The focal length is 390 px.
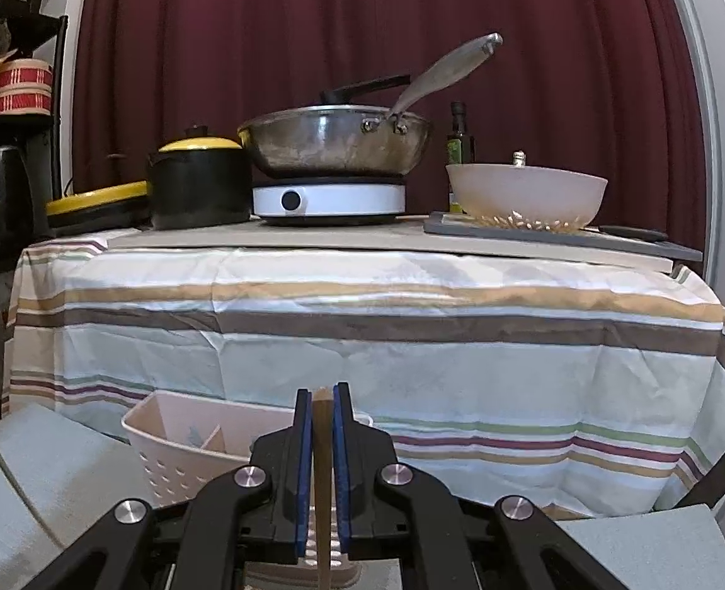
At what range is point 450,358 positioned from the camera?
1.285 ft

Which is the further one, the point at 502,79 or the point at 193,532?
the point at 502,79

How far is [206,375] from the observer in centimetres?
47.3

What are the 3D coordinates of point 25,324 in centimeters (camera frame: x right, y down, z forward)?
(-70.9, 6.0, 58.2)

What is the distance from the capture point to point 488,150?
2.681 feet

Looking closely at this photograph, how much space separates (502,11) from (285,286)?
85.8 centimetres

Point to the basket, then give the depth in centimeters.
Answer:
[191, 451], 22.3 centimeters

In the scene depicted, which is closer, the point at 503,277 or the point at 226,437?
the point at 226,437

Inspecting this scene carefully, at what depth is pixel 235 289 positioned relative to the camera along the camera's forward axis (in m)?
0.442

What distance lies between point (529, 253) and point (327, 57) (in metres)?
0.758

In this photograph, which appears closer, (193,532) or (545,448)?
(193,532)

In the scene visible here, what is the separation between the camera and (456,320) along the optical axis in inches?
14.96

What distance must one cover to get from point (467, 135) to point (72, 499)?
0.880 metres

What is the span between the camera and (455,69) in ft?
1.098

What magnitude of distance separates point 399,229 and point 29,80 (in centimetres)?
107.5

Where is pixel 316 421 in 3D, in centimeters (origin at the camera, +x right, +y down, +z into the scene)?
(-1.3, 3.8, 11.1)

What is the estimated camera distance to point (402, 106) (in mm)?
434

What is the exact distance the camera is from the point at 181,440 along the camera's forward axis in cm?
29.7
